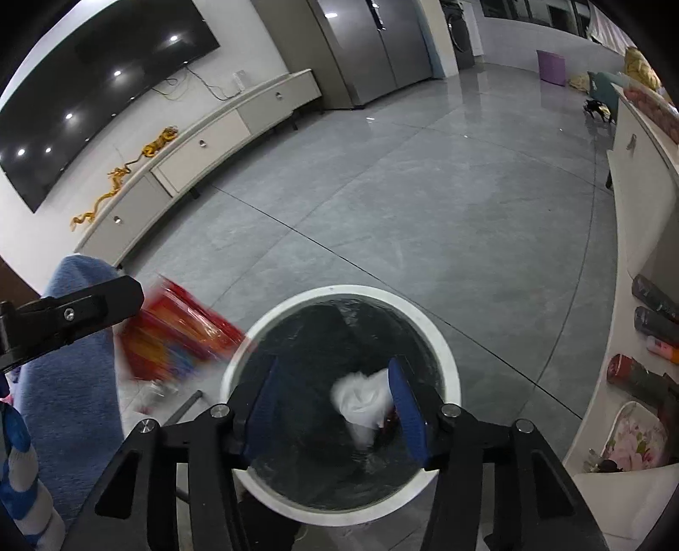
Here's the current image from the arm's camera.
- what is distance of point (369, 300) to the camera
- Approximately 10.9 inches.
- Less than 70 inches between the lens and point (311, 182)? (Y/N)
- Y.
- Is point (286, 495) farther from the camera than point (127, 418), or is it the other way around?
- Point (127, 418).
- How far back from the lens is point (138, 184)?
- Approximately 39.8 inches.
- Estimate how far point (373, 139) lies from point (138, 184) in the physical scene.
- Approximately 48.8 inches.
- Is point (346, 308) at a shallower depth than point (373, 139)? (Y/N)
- Y.
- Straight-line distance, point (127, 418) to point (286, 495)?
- Approximately 32.9 inches.
